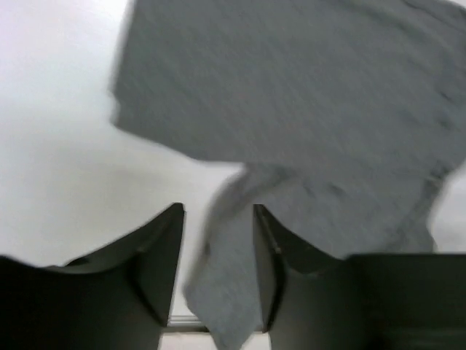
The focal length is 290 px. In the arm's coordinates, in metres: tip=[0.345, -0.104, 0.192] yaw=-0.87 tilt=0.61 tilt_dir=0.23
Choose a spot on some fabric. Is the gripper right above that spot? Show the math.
Fabric: at (337, 96)
Spot straight below the gripper: (174, 138)
Gap right in the image ≈ 0.198 m
Gap up in the image ≈ 0.040 m
Image right, in the arm's axes = (cos(yaw), sin(yaw)) = (cos(-0.87), sin(-0.87)) = (0.645, -0.764)
Image up, in the arm's axes = (-sin(yaw), cos(yaw)) = (0.764, 0.645)
Move = gap right × image right + gap up × image up = 0.198 × (0.645, -0.764) + 0.040 × (0.764, 0.645) = (0.158, -0.125) m
Target = tip + move = (0.345, -0.104) + (0.158, -0.125) = (0.503, -0.229) m
Distance to move = √(0.158² + (-0.125)²) = 0.201 m
Lined up (within 0.02 m)? 0.201 ≥ 0.02, so no
